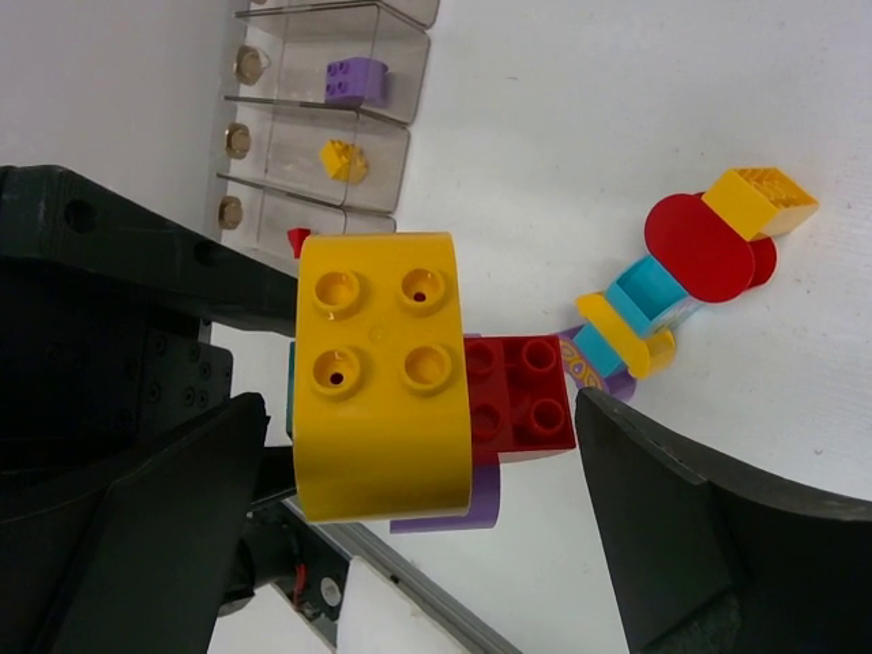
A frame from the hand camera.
**Scrolling through this picture from its upper end, which of the purple lego at (359, 78) or the yellow brick at (383, 439) do you come across first?**
the purple lego

**Would the yellow brick at (383, 439) need a longer hook than the purple lego at (359, 78) to pull it in to the camera?**
no

